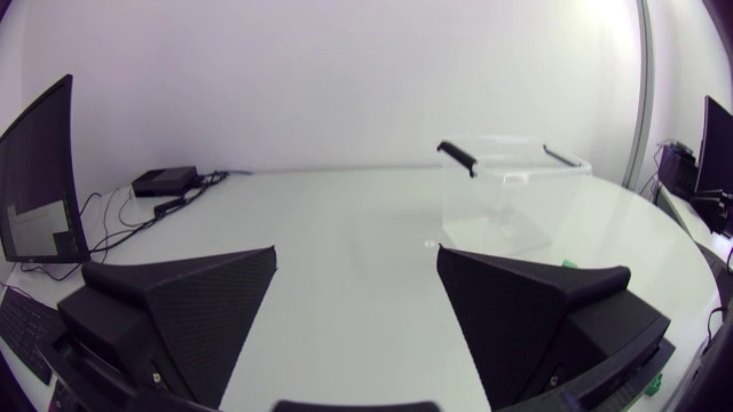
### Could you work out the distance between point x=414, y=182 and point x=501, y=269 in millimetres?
roughly 658 mm

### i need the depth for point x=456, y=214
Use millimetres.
roughly 492 mm

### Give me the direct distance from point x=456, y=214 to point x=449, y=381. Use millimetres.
roughly 332 mm

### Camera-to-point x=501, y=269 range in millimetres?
roughly 62 mm

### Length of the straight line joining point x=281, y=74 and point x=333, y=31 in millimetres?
roughly 195 mm

